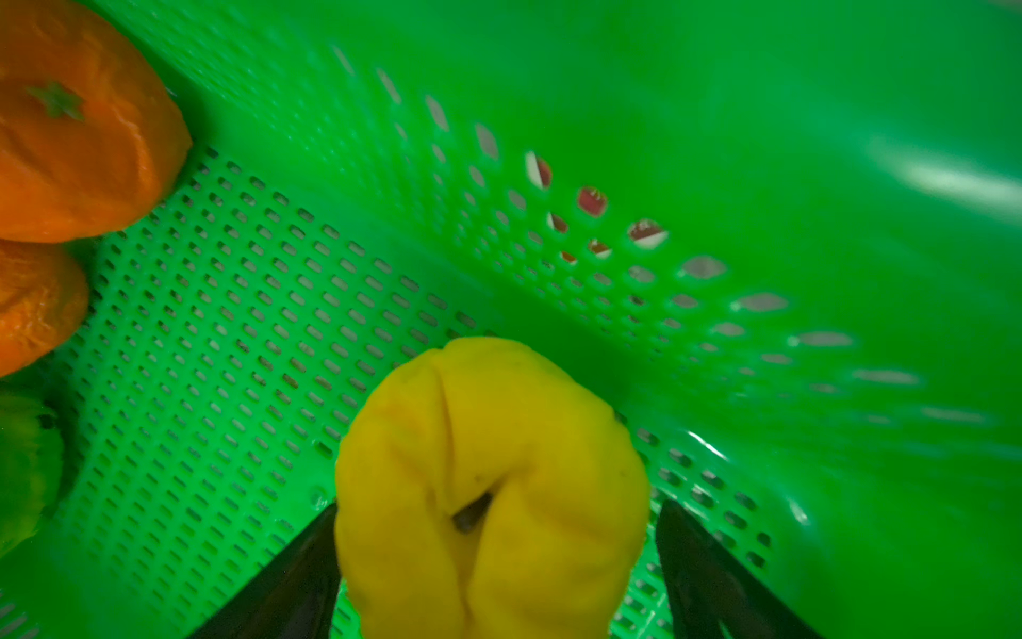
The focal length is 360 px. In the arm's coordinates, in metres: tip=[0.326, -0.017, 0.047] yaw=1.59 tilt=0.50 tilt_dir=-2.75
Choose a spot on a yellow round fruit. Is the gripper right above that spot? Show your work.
Yellow round fruit: at (493, 486)
Spot straight below the gripper: (500, 521)
Offset right in the picture ≈ 0.001 m
Offset up in the picture ≈ 0.016 m
Picture right, in the arm's axes = (cos(yaw), sin(yaw)) = (cos(1.59), sin(1.59)) = (-0.019, 1.000)
Picture up, in the arm's axes = (-sin(yaw), cos(yaw)) = (-1.000, -0.019)
Move = offset right × picture right + offset up × picture up = 0.001 × (-0.019, 1.000) + 0.016 × (-1.000, -0.019) = (-0.016, 0.001) m
New position = tip + move = (0.326, -0.017) + (-0.016, 0.001) = (0.310, -0.016) m
Length of the move = √((-0.016)² + 0.001²) = 0.016 m
Lined up (within 0.02 m)? 0.016 < 0.02, so yes
